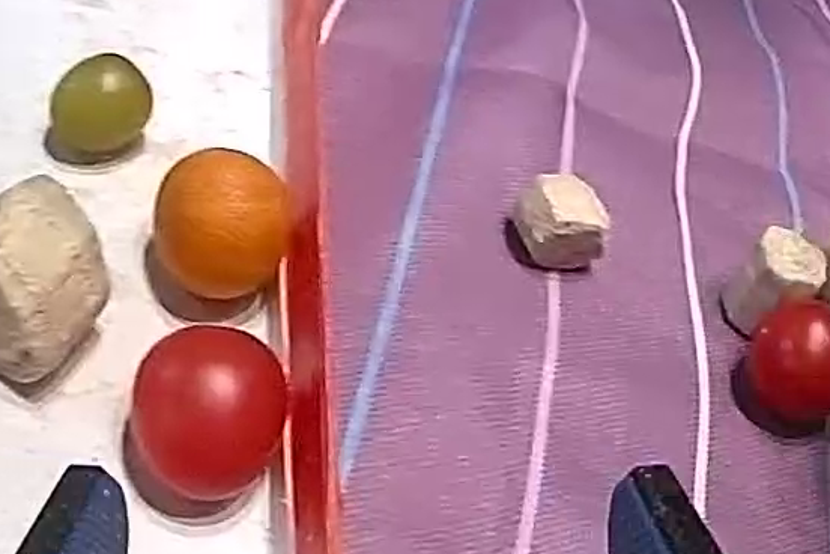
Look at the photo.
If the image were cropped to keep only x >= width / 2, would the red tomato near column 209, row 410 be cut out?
yes
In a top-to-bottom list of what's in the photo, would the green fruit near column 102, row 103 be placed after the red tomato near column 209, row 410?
no
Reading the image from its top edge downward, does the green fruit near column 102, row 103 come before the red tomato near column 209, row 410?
yes
